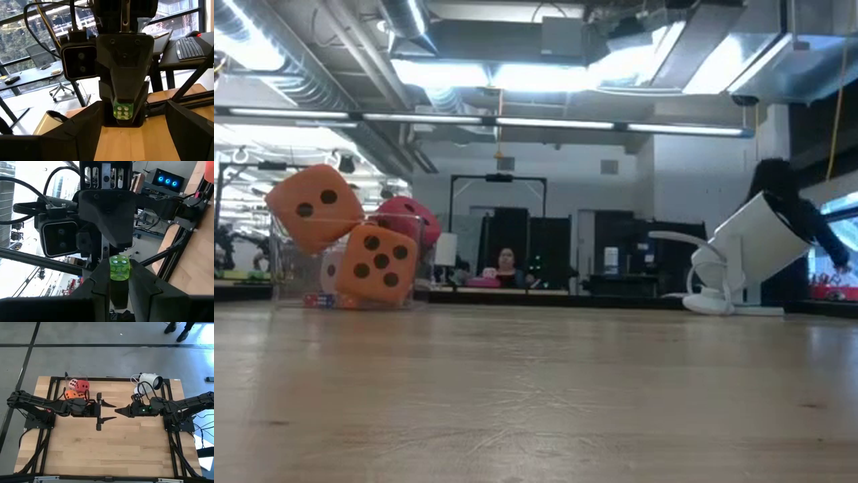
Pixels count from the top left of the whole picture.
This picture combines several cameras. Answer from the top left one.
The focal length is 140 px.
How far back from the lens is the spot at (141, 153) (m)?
0.487
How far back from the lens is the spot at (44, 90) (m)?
3.885
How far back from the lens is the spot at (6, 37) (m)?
3.354
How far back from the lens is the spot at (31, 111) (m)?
3.144
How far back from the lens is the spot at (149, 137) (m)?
0.537
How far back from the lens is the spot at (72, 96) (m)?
3.189
